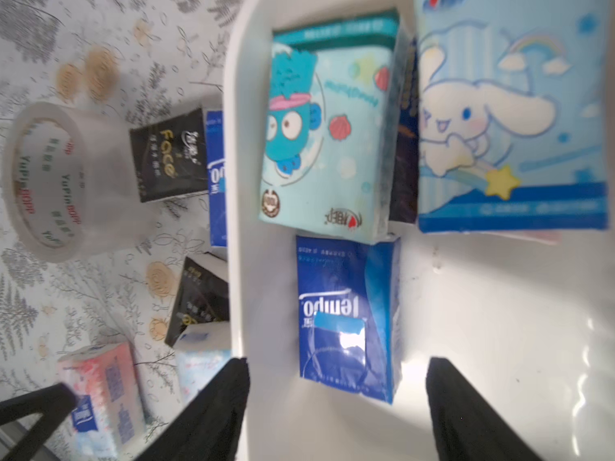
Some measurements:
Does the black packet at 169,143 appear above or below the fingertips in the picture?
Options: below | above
above
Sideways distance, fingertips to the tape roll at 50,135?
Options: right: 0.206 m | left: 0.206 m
left: 0.206 m
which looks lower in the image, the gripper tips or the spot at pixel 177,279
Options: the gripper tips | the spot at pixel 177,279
the gripper tips
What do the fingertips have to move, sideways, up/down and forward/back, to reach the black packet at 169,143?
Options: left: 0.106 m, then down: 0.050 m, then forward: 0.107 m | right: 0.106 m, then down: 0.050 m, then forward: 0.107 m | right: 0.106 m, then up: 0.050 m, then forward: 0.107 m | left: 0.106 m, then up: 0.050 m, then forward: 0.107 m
left: 0.106 m, then up: 0.050 m, then forward: 0.107 m
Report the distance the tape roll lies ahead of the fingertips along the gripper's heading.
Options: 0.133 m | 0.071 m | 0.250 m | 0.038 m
0.133 m
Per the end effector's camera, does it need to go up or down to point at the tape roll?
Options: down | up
up
